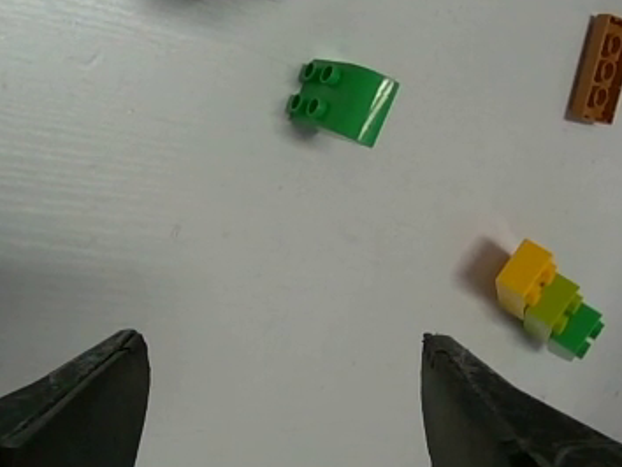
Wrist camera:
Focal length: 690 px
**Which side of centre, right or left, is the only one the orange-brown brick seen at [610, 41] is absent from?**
left

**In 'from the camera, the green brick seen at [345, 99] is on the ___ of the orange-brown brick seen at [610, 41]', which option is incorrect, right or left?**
right

